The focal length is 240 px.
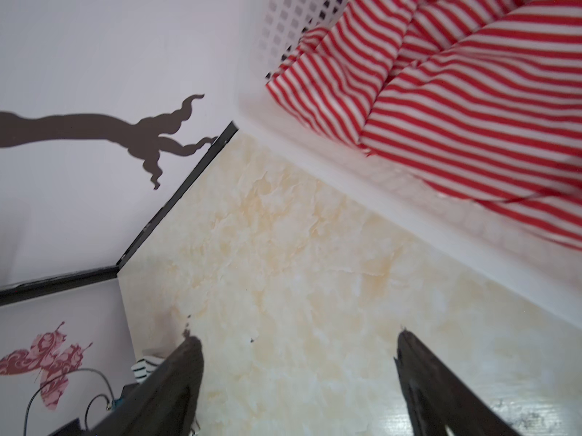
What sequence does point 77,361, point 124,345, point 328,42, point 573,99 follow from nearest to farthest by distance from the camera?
1. point 573,99
2. point 328,42
3. point 77,361
4. point 124,345

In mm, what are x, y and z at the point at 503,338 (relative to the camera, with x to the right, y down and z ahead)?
(181, 95, 205)

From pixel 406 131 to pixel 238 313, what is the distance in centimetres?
37.2

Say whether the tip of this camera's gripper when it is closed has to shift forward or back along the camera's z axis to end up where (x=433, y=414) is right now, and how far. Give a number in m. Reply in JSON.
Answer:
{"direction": "back", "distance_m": 0.019}

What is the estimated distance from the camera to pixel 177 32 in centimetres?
28.7

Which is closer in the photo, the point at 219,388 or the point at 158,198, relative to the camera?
the point at 219,388

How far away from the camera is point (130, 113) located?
0.359 metres

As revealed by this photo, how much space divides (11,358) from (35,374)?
0.211ft

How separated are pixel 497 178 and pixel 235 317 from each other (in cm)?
40.4

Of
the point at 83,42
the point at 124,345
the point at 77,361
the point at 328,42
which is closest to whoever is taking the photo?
the point at 328,42

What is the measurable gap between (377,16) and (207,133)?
1.083 feet

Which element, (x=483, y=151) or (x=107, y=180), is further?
(x=107, y=180)

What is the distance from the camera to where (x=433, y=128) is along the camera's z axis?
0.167m

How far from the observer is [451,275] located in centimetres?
22.5

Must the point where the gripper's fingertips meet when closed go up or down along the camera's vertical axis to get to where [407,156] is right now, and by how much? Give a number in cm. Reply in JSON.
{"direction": "up", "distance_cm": 8.8}

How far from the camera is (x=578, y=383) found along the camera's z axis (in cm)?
18.0

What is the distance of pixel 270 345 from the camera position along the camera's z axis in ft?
1.258

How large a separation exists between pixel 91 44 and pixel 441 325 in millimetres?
455

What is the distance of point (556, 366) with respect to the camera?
0.187 metres

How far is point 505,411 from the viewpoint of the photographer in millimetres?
210

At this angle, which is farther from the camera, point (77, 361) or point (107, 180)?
point (77, 361)

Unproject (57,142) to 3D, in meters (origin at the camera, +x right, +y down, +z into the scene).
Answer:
(-0.333, -0.102, 0.357)

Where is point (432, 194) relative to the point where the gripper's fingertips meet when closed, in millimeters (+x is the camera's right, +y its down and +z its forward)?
(93, -62, 65)

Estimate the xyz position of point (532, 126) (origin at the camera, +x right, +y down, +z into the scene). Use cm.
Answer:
(15.0, -5.3, 14.5)

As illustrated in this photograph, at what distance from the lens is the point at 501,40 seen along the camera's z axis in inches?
6.45

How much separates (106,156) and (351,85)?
0.416 metres

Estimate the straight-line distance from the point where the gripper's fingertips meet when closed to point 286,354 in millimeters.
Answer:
302
